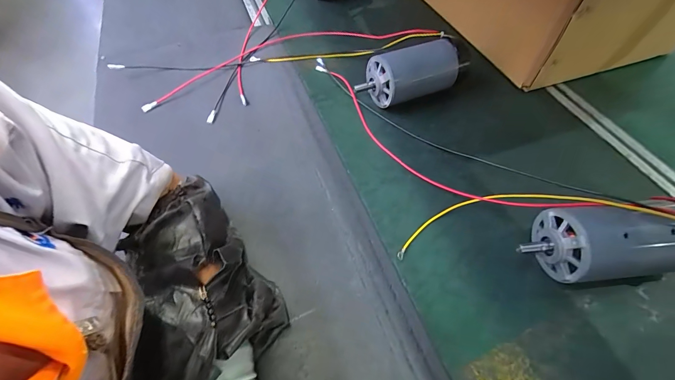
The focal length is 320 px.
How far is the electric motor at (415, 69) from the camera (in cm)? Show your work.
Edges: (354, 89), (459, 55)
True size ~ 18.2 cm
Apparent size = sqrt((459 - 354)**2 + (89 - 55)**2) = 110 px
Distance from the camera = focal length * true size / apparent size = 320 * 18.2 / 110 = 52.9 cm
